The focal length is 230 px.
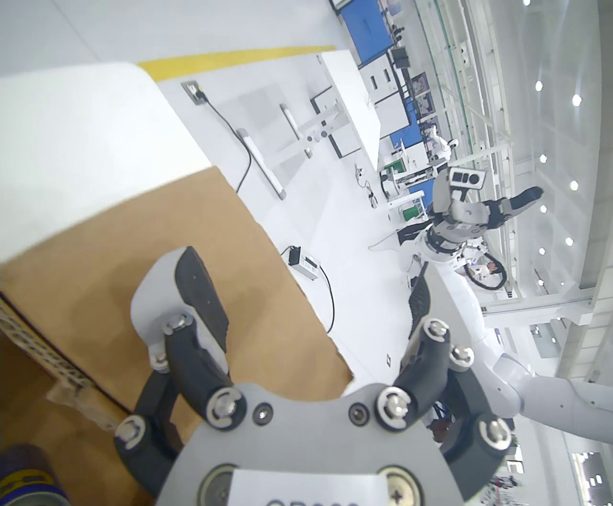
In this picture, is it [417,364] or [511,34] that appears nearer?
[417,364]

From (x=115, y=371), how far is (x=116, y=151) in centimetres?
27.8

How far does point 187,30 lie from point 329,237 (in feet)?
5.534

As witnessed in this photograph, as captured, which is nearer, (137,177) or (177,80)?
(137,177)

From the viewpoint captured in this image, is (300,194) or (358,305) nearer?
(300,194)

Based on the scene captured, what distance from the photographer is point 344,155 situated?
2864 millimetres

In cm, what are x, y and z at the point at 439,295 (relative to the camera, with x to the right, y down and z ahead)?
(5.8, 1.9, 10.3)

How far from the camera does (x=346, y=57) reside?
4.331 ft

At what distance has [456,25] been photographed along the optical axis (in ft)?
14.325

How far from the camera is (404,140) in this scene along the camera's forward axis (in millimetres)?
5196

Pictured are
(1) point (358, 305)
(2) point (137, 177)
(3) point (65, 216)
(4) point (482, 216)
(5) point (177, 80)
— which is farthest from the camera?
(1) point (358, 305)

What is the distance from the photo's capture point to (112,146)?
25.9cm

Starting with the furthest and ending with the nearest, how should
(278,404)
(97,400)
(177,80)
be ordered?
1. (177,80)
2. (97,400)
3. (278,404)

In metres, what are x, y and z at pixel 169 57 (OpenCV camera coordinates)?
(-0.735, -1.013, 1.104)

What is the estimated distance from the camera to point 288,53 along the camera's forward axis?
2.289 m

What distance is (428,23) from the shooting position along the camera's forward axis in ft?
15.109

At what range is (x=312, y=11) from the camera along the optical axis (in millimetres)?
3196

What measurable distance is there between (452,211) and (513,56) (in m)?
6.762

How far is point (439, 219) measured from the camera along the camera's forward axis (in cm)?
37.5

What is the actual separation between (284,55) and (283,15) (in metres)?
0.678

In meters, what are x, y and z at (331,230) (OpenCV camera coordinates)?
(0.188, -0.217, 2.126)

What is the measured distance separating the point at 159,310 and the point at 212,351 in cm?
2.5

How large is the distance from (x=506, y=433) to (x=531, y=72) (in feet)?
23.698
